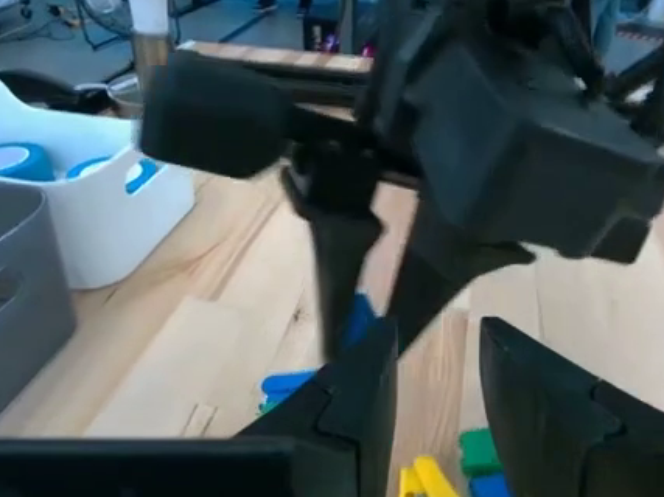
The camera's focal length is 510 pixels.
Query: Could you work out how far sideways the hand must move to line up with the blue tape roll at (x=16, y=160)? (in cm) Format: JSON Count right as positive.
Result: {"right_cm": -29.8}
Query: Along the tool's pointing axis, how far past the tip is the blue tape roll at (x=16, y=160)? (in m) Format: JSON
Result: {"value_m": 0.280}
